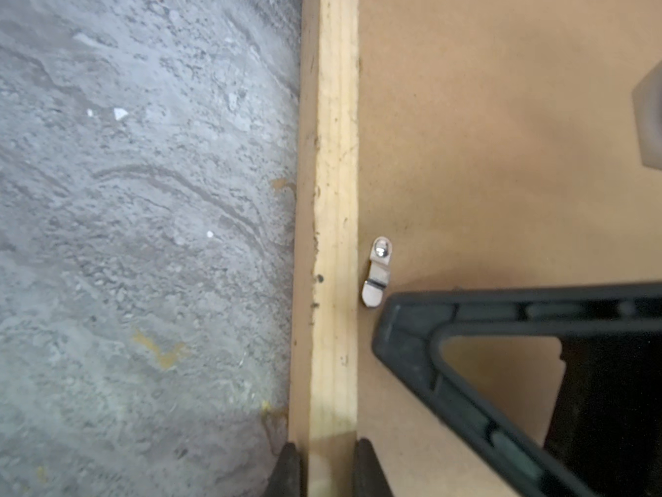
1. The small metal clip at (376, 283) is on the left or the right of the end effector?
Right
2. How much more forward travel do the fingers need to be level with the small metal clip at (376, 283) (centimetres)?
3.7 cm
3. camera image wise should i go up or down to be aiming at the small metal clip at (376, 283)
Up
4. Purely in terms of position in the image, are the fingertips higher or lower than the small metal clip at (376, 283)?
Lower
